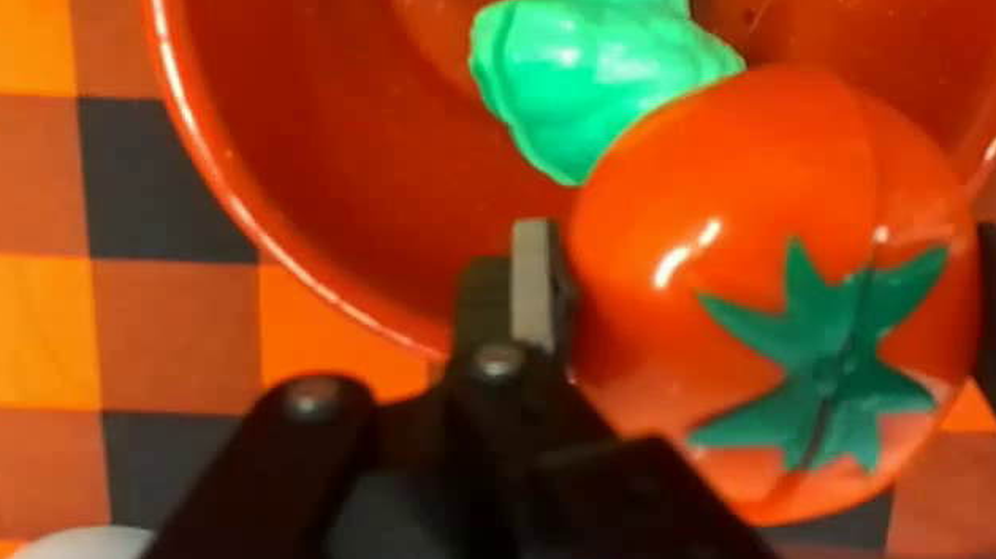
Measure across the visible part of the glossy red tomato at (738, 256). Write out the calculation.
True size ≈ 5.5 cm
Endpoints: (600, 160), (947, 402)
Apparent size = √((947 - 600)² + (402 - 160)²) = 423 px
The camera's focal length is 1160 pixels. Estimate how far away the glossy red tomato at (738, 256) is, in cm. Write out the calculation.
Distance = focal length · true size / apparent size = 1160 · 5.5 / 423 = 15.1 cm
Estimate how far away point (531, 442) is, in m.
0.11
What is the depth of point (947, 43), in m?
0.23
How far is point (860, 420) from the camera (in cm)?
14.5
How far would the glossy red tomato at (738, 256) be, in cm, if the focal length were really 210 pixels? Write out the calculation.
Distance = focal length · true size / apparent size = 210 · 5.5 / 423 = 2.7 cm
